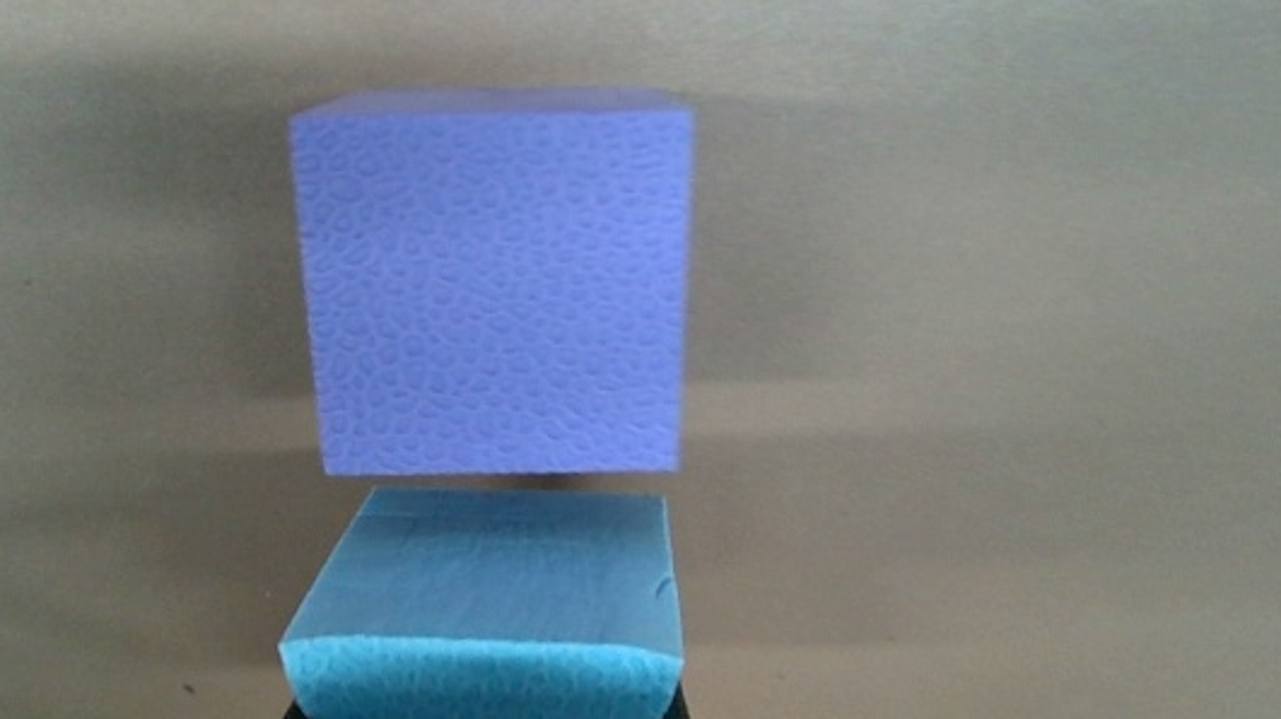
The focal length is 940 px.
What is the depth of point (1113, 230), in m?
0.202
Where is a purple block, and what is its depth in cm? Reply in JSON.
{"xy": [495, 232], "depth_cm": 13.8}
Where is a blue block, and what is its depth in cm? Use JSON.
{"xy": [481, 647], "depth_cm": 13.5}
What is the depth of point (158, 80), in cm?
18.9
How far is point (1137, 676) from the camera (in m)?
0.245
